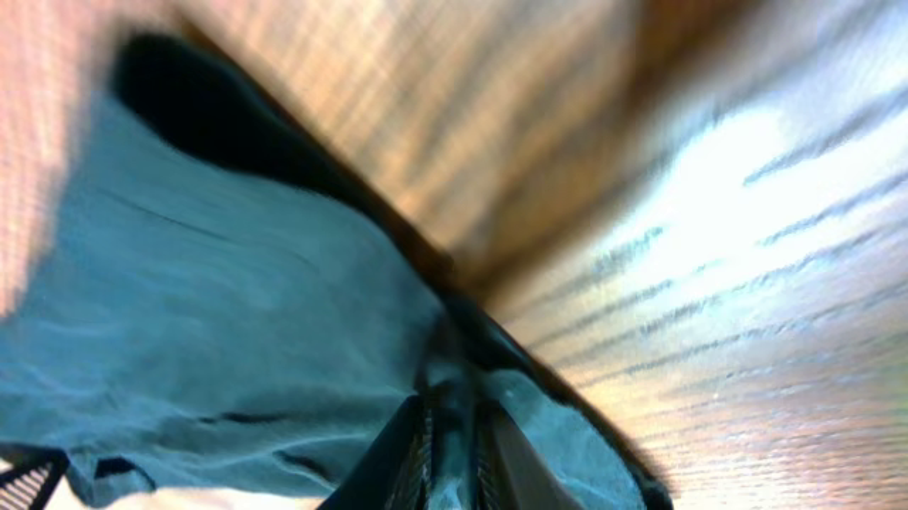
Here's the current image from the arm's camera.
Prompt: Determine whether the gripper is lined up with the cloth at pixel (222, 326) to a tolerance of 1.5 inches.
Response: no

